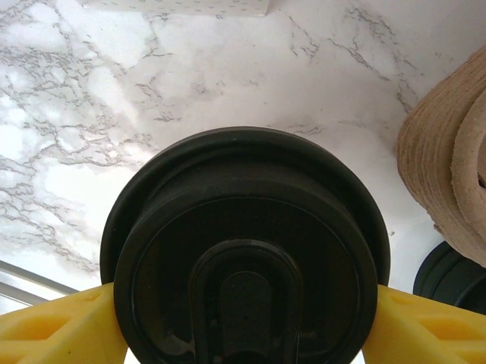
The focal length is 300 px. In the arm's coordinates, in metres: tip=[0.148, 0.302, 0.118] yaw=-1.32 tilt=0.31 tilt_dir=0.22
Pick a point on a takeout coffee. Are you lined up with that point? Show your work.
Takeout coffee: pixel (247, 250)
Spot straight below the gripper: (244, 297)
Offset right in the picture ≈ 0.000 m
Offset up in the picture ≈ 0.021 m
Picture right, in the arm's axes = (cos(yaw), sin(yaw)) = (cos(-1.32), sin(-1.32)) = (0.248, -0.969)
Picture up, in the arm's axes = (-sin(yaw), cos(yaw)) = (0.969, 0.248)
Move = offset right * picture right + offset up * picture up = 0.000 * (0.248, -0.969) + 0.021 * (0.969, 0.248) = (0.020, 0.005) m
New position = tip + move = (0.148, 0.302) + (0.020, 0.005) = (0.168, 0.307) m
Length of the move = sqrt(0.020^2 + 0.005^2) = 0.021 m
Lined up (within 0.02 m)? 0.021 >= 0.02, so no
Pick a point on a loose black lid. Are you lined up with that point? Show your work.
Loose black lid: pixel (448, 277)
Spot straight below the gripper: (244, 297)
Offset right in the picture ≈ 0.130 m
Offset up in the picture ≈ -0.037 m (as if seen from straight overhead; perspective puts the point's pixel above the landing spot)
Picture right, in the arm's axes = (cos(yaw), sin(yaw)) = (cos(-1.32), sin(-1.32)) = (0.248, -0.969)
Picture up, in the arm's axes = (-sin(yaw), cos(yaw)) = (0.969, 0.248)
Move = offset right * picture right + offset up * picture up = 0.130 * (0.248, -0.969) + (-0.037) * (0.969, 0.248) = (-0.004, -0.135) m
New position = tip + move = (0.148, 0.302) + (-0.004, -0.135) = (0.144, 0.167) m
Length of the move = sqrt((-0.004)^2 + (-0.135)^2) = 0.135 m
Lined up (within 0.02 m)? 0.135 >= 0.02, so no
